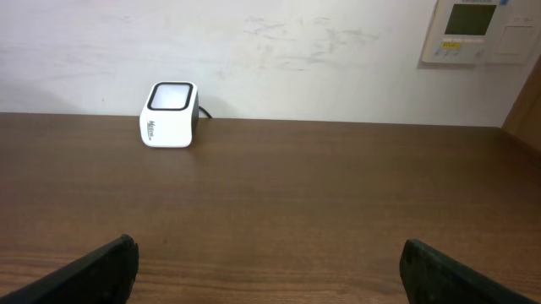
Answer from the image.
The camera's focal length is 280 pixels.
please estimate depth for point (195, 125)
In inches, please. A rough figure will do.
~21 in
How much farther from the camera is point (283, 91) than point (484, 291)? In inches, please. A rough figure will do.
~22 in
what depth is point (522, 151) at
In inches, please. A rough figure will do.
~21 in
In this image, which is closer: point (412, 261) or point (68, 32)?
Point (412, 261)
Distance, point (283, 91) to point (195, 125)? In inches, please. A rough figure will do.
~8 in
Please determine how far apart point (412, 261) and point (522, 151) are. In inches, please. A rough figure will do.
~25 in
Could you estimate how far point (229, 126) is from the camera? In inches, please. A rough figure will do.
~23 in
